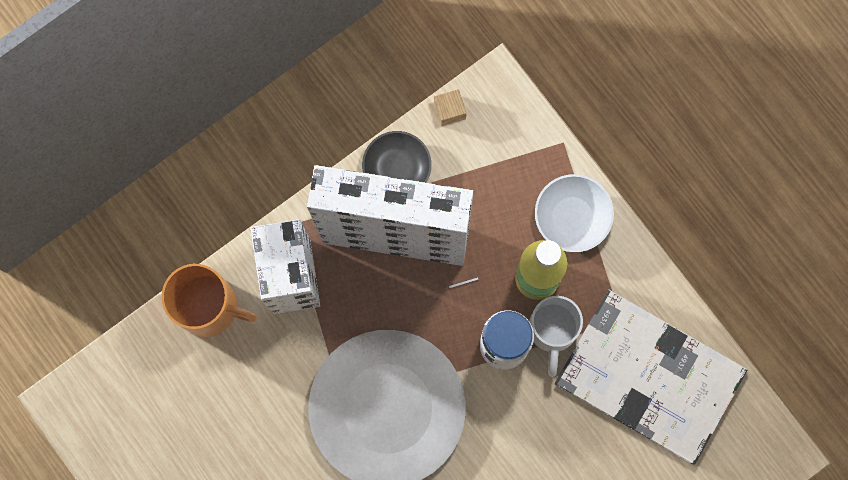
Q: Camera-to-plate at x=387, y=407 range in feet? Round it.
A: 7ft
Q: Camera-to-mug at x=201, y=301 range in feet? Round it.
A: 7ft
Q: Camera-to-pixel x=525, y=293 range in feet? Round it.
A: 7ft
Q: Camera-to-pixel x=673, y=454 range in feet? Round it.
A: 7ft
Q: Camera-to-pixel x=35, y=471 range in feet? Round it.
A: 9ft
